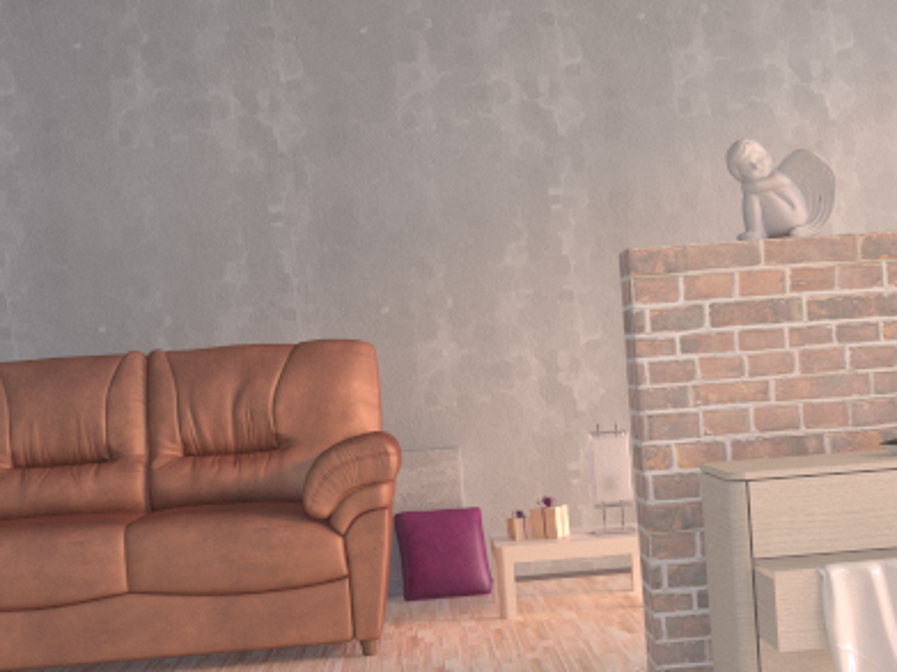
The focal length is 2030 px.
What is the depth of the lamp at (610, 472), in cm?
692.9
